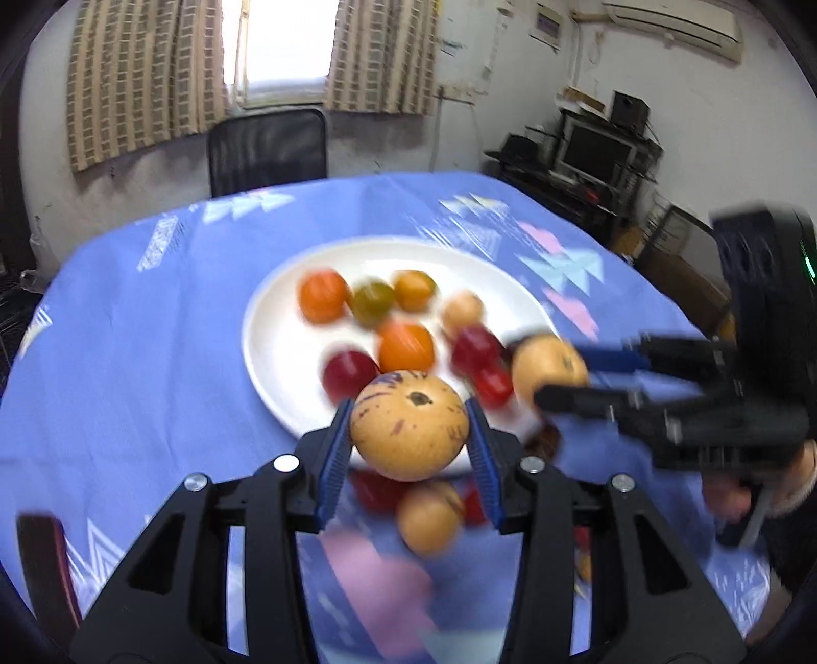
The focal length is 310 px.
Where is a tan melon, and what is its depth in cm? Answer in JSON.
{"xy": [408, 429], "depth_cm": 9.2}
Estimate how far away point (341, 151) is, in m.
1.21
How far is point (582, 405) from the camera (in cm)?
11.6
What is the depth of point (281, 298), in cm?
25.8
